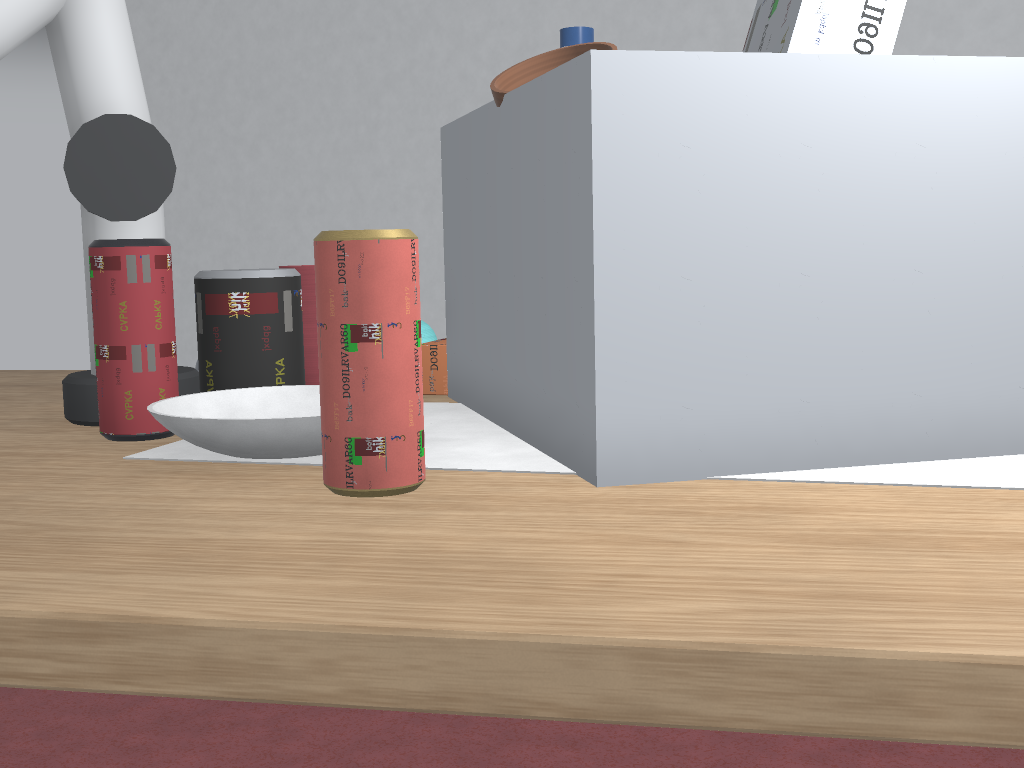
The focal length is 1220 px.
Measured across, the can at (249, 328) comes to 0.072m.
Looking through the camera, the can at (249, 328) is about 0.831m away.
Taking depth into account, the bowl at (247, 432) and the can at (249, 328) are 0.162m apart.
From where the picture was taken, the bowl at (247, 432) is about 0.686m away.
